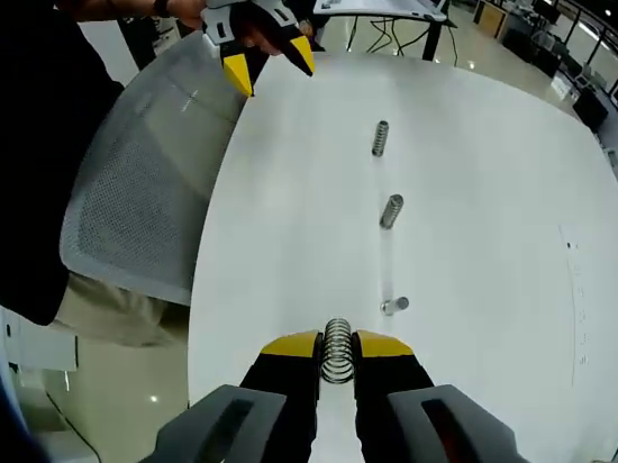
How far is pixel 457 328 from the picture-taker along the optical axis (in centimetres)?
21.3

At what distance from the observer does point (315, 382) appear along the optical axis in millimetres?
70

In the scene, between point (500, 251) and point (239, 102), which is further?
point (239, 102)

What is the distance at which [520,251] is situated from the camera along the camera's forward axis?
23.5 centimetres

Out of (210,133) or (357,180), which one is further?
(210,133)

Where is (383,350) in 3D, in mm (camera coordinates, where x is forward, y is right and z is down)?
(86, 30, 49)

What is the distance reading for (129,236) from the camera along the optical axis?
8.33 inches

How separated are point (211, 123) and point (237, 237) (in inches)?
8.91

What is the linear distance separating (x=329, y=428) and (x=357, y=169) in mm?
318

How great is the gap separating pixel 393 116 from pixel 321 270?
0.908 feet

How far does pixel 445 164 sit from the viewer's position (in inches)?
11.70

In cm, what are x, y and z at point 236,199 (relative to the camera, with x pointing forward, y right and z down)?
(30.3, -9.6, -4.2)

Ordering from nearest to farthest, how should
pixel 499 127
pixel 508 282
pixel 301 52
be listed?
pixel 301 52 → pixel 508 282 → pixel 499 127

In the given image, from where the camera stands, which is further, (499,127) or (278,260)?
(499,127)

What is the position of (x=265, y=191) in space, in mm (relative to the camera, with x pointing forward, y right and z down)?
(303, -56, -51)

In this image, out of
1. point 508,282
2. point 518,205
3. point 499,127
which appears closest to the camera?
point 508,282

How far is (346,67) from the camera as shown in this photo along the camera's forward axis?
41.3 centimetres

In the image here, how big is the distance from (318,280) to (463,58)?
10.072ft

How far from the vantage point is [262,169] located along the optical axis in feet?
1.045

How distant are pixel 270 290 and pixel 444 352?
0.676 ft

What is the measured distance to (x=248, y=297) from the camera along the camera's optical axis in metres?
0.252

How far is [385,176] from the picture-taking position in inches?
11.64

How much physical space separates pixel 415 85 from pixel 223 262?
46.5 centimetres
